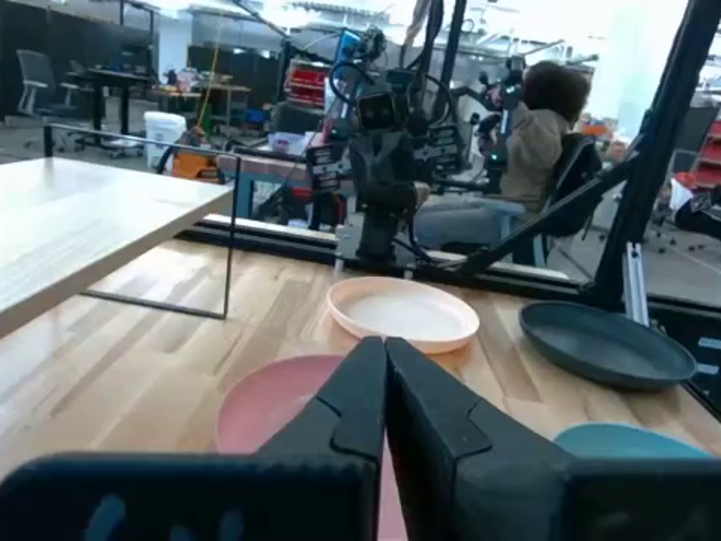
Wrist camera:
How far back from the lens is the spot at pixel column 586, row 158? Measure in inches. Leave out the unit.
86.0

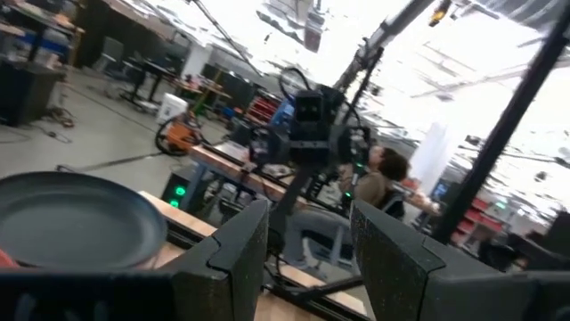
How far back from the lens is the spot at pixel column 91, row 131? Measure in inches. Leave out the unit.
142.8

